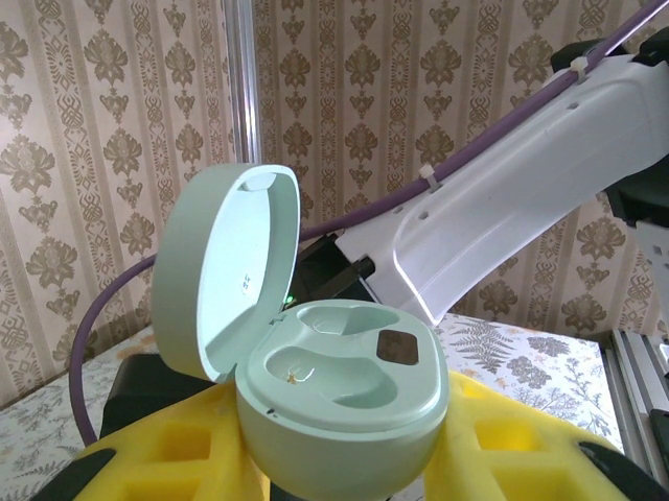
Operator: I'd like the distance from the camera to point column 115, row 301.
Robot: 66.0 centimetres
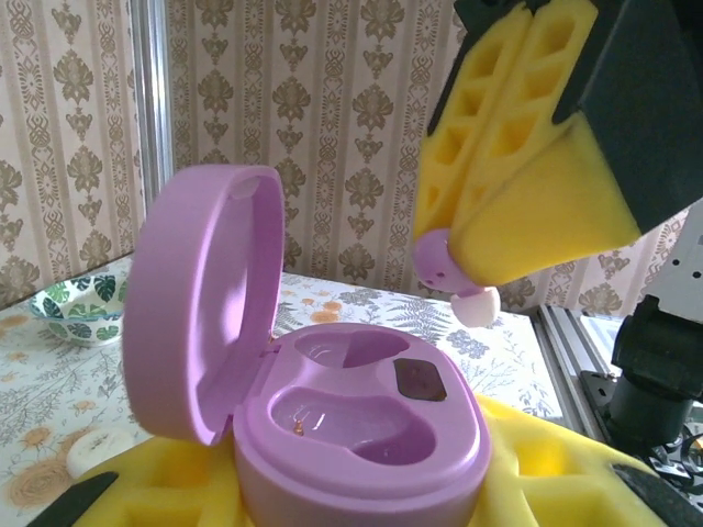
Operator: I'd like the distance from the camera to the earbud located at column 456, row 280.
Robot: 9.9 centimetres
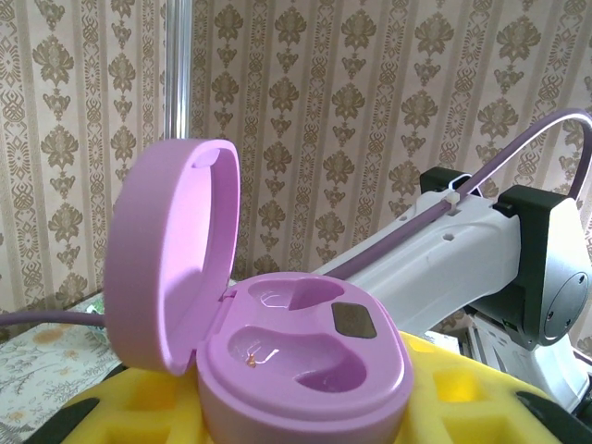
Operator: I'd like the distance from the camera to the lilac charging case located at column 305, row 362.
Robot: 6.9 centimetres
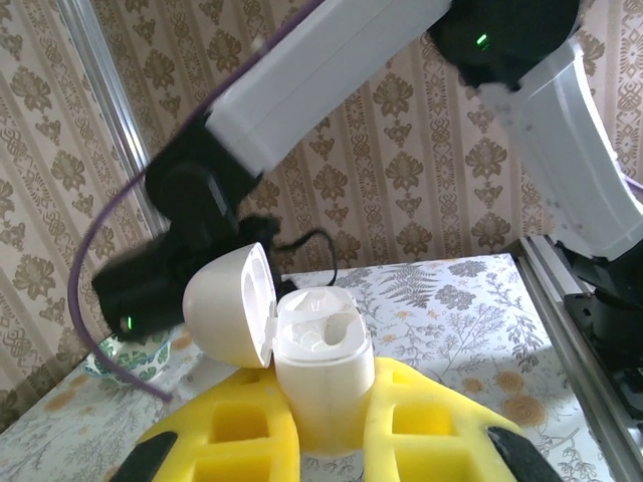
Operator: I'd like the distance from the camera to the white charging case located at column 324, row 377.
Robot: 7.0 centimetres
